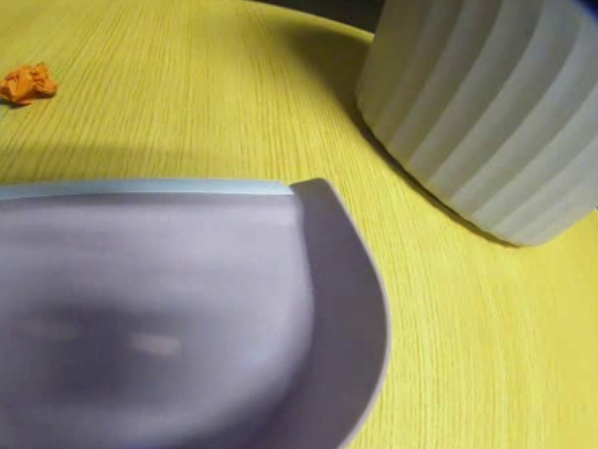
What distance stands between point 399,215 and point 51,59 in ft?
0.89

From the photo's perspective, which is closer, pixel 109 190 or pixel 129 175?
pixel 109 190

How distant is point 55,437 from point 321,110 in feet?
0.96

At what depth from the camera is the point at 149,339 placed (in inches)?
6.15

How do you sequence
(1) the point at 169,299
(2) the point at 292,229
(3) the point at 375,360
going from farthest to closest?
(2) the point at 292,229, (1) the point at 169,299, (3) the point at 375,360

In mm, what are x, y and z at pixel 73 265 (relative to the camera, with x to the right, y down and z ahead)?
(-91, 17, 158)

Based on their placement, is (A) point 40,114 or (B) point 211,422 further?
(A) point 40,114

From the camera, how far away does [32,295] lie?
0.15 metres

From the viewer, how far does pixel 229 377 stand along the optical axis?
0.521ft

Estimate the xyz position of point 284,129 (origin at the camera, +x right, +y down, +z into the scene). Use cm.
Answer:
(-0.5, -7.1, 28.7)

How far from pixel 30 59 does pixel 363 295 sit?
298mm

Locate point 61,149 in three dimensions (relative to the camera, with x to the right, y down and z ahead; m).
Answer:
(-0.126, -0.054, 0.215)

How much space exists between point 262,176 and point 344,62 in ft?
0.76

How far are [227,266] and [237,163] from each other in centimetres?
9.0

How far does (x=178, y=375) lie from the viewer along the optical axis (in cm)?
15.2

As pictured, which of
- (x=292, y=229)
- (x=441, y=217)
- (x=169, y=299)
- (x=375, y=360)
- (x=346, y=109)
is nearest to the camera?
(x=375, y=360)

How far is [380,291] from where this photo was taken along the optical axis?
6.34 inches

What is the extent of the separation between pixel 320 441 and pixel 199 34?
370 mm

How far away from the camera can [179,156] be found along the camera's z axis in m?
0.24

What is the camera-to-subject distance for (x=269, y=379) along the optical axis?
163 millimetres

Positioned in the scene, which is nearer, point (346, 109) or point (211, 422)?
point (211, 422)

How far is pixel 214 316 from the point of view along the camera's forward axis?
170 millimetres

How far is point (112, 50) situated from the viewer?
303 mm
